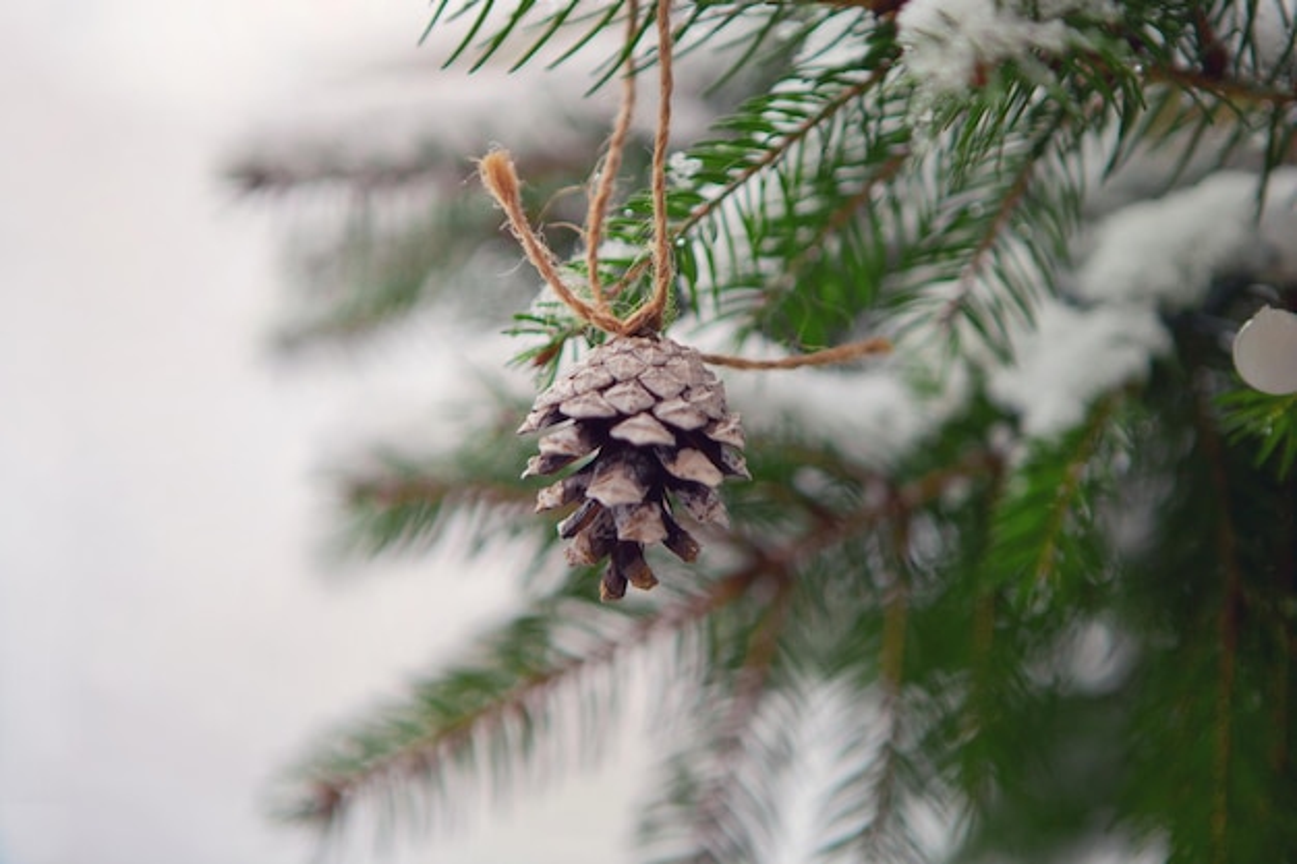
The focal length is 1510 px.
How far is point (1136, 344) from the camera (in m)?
0.371
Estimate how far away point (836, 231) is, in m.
0.332
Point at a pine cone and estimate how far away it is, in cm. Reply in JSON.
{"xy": [635, 454], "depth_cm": 28.1}
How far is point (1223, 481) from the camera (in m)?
0.371
